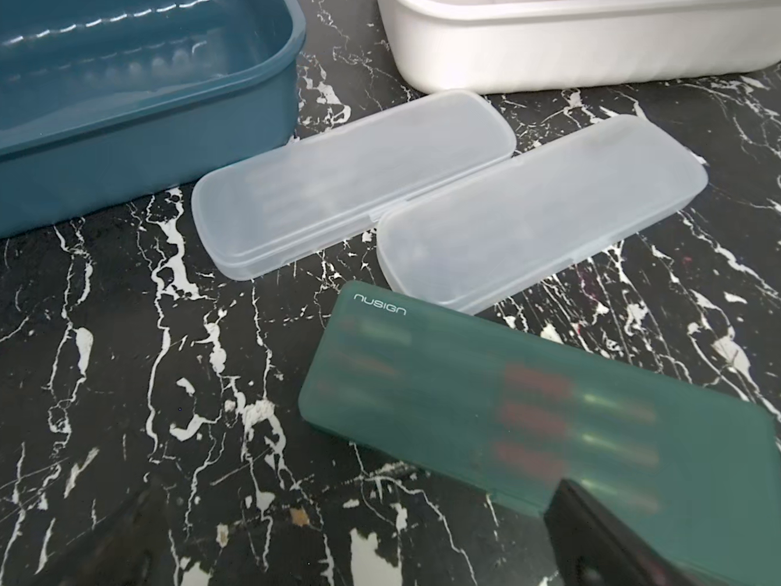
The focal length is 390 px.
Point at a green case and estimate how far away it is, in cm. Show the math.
Position in the image: (512, 412)
Edge pixels: (543, 511), (597, 356)
Span in pixels = √((597 − 543)² + (511 − 356)²) = 164 px
Actual span ≈ 7.0 cm
Depth = focal length × actual span ÷ span in pixels = 390 × 7.0 ÷ 164 = 16.6 cm
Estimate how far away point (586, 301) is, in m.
0.22
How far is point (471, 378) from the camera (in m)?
0.18
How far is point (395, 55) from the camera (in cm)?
29.5
